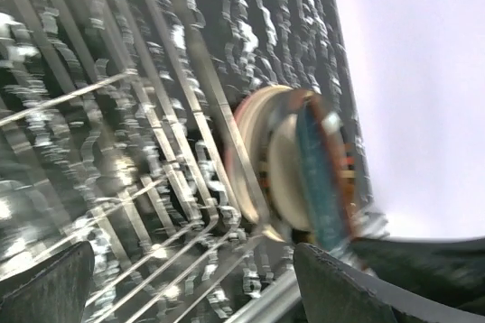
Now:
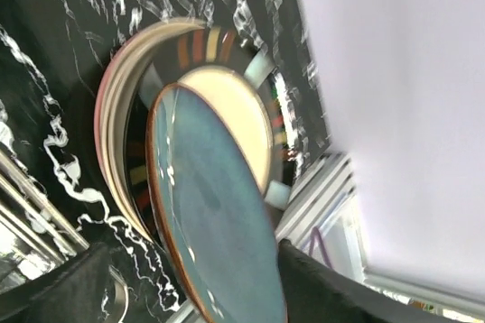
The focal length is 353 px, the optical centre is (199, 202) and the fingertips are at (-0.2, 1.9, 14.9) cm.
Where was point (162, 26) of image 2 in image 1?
[273, 88]
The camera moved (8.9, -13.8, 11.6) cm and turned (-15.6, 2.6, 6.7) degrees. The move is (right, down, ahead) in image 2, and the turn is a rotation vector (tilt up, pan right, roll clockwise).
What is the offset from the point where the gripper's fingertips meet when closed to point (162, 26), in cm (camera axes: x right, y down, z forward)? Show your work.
Match in image 1: (273, 88)
Lens distortion: small
With the camera's turn undone = (273, 88) rotated by (15.6, -2.6, -6.7) degrees = (244, -38)
Parallax in x = 244 - 162 = 82 px
Pixels from centre = 244 - 199 = 45 px
Depth = (focal length · move right - pixels from centre · move ahead) / parallax = (353 · 8.9 - 45 · 11.6) / 82 = (3141.7 - 522) / 82 = 2619.7 / 82 = 31.9 cm
Right of the camera ≈ -3.5 cm
Down from the camera ≈ -16.0 cm
From the fingertips = (right, down, depth) - fingertips = (-3.5, -16.0, 31.9) - (-0.2, 1.9, 14.9) = (-3.3, -17.9, 17.0) cm
Between the fingers? no
